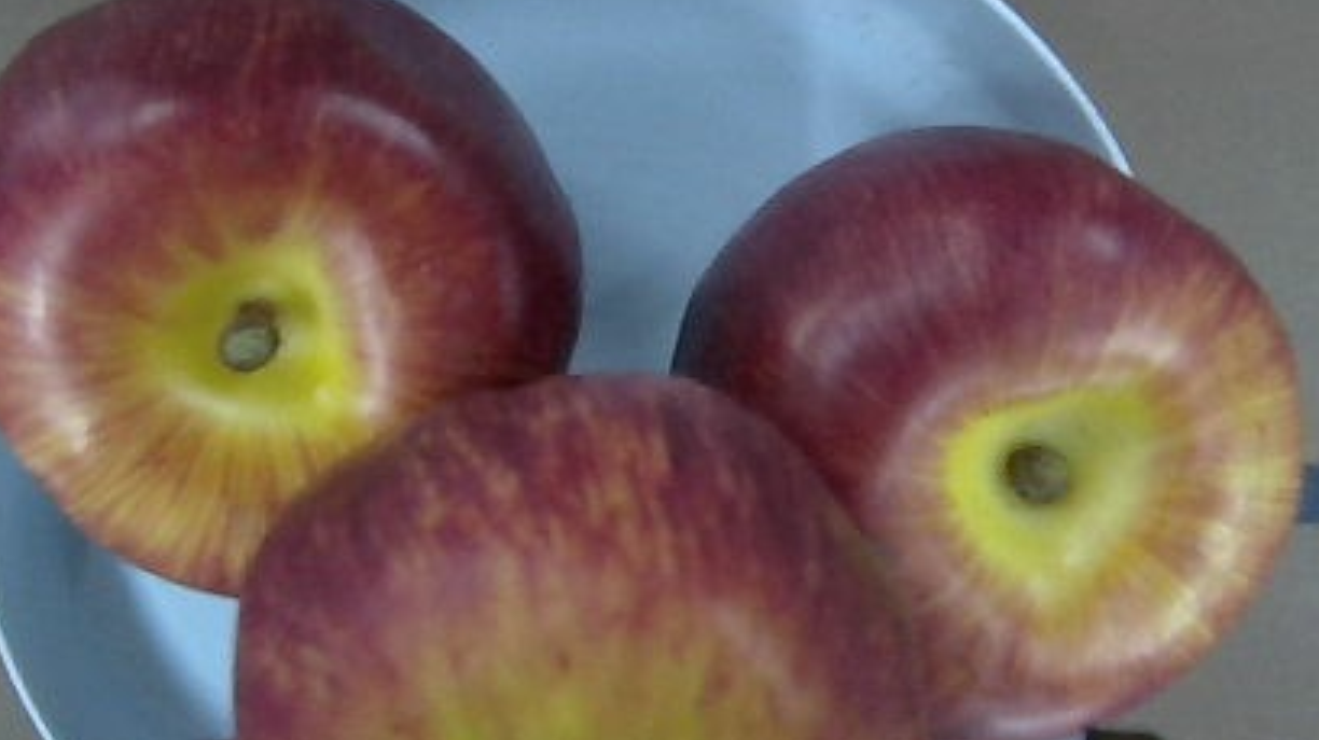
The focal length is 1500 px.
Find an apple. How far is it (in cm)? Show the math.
Position in the image: (583, 728)
Edges: (234, 697), (916, 697)
Size in pixels = 916 - 234 = 682 px
Actual size: about 5.7 cm
Distance from the camera = focal length * actual size / size in pixels = 1500 * 5.7 / 682 = 12.5 cm
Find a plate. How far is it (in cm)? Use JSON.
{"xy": [703, 21], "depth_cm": 22.7}
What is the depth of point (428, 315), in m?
0.17
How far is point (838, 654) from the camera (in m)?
0.12
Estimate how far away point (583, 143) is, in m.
0.23
